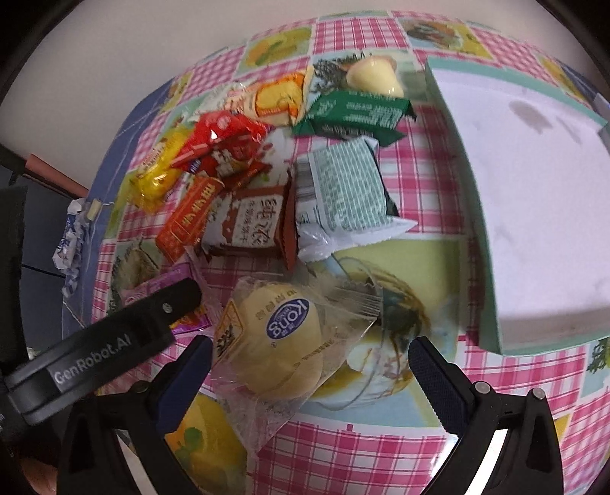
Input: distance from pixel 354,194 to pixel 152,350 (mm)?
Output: 119
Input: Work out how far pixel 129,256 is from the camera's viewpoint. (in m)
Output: 0.178
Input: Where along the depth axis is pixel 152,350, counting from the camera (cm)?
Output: 7.2
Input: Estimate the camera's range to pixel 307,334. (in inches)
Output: 3.4
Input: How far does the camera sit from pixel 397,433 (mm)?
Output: 105
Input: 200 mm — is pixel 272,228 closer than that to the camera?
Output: yes
